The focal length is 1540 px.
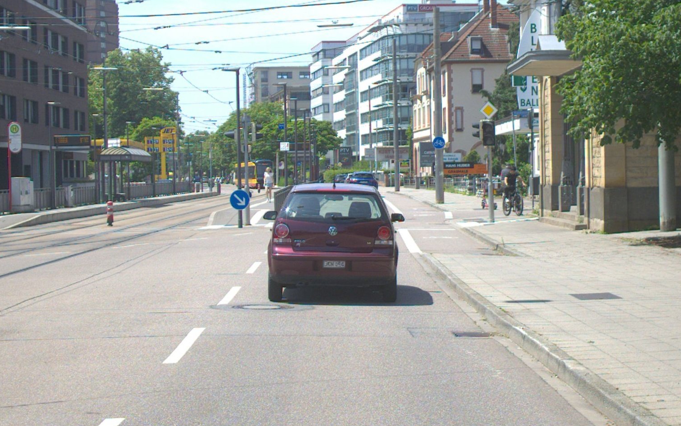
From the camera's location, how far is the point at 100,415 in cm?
1003

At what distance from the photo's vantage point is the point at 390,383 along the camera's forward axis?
460 inches

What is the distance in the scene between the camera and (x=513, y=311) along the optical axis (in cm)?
1671

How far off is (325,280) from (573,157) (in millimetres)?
26936

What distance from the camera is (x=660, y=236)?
32.8 meters

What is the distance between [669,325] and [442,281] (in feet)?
26.5

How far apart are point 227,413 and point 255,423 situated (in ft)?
1.41

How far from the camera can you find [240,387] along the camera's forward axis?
450 inches

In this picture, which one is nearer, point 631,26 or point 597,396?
point 597,396

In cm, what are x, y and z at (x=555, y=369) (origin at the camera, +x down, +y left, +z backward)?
(128, -178, -1278)

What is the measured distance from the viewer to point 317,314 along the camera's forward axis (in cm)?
1748

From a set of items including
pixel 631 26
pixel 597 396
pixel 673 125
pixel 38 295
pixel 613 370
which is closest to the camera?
pixel 597 396

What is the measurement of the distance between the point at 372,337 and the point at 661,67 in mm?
14543

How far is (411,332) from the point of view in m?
15.8

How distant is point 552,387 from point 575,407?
1030 millimetres

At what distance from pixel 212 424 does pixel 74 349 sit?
4860 mm

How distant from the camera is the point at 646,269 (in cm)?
2321

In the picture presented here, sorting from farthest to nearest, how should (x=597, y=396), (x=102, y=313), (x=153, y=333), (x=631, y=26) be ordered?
(x=631, y=26) > (x=102, y=313) > (x=153, y=333) > (x=597, y=396)

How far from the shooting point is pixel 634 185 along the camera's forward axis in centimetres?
3513

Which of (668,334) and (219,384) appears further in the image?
(668,334)

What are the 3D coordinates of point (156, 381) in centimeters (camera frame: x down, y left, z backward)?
(127, 140, -1174)

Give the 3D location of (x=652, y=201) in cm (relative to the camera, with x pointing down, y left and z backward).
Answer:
(-27, -711, -3518)

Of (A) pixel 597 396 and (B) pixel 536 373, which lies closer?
(A) pixel 597 396
